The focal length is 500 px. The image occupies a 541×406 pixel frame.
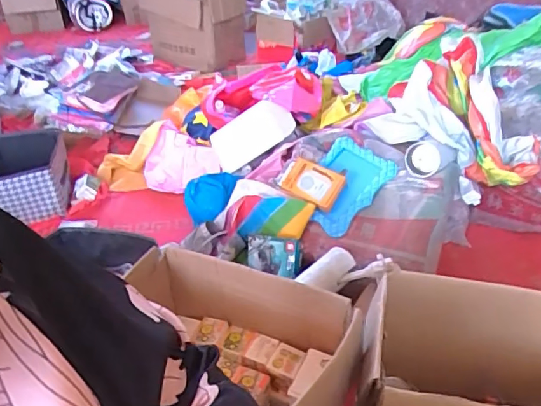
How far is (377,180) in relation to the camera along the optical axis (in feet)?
3.785

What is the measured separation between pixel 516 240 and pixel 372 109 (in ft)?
1.719

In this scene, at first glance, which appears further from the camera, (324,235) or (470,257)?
(470,257)

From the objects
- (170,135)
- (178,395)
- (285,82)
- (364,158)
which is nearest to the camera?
(178,395)

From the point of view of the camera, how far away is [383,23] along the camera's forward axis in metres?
2.700

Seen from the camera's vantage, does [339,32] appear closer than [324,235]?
No

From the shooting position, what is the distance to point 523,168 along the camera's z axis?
40.54 inches

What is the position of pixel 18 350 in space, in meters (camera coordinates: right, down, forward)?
(-0.089, 0.052, 0.175)

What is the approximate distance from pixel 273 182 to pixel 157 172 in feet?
1.882

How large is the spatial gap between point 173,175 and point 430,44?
0.869 m

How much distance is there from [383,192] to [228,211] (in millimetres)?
372

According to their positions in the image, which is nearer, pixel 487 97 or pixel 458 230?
pixel 487 97

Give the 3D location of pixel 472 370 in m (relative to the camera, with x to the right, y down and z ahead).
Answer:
(0.333, 0.276, 0.831)

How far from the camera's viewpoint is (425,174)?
3.708 feet

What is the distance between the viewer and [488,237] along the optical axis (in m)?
1.358

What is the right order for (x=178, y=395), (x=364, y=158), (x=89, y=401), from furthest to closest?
(x=364, y=158), (x=178, y=395), (x=89, y=401)

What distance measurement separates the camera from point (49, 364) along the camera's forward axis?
0.176 m

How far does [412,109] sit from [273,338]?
733 mm

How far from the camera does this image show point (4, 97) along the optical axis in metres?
2.496

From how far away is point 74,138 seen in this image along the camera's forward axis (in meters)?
2.066

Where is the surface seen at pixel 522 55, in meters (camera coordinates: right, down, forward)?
(0.585, -0.341, 1.166)

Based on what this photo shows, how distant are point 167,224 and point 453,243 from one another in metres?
0.835

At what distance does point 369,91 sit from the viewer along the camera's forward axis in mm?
1521
